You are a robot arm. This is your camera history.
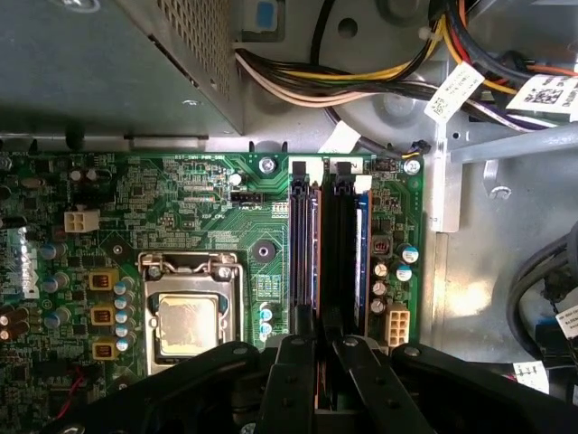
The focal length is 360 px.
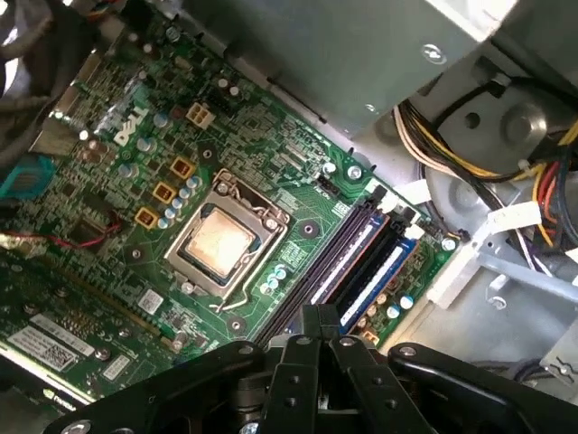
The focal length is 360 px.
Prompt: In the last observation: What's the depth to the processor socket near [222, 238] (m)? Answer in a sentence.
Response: I'd say 0.212 metres.

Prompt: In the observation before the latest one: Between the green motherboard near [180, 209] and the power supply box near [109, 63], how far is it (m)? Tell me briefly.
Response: Looks like 0.110 metres.

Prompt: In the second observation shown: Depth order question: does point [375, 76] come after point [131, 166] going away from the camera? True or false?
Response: false

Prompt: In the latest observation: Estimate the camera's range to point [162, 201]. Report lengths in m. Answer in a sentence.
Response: That's 0.215 metres.

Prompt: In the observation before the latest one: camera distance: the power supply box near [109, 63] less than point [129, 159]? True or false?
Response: true

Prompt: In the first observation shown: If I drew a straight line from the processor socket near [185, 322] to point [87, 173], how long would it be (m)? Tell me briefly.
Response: ~0.089 metres

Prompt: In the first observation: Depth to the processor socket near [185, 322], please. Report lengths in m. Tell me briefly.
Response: 0.182 metres.

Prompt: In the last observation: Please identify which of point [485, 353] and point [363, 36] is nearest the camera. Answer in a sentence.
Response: It's point [363, 36].

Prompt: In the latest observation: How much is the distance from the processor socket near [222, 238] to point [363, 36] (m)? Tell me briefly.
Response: Roughly 0.143 metres in a straight line.

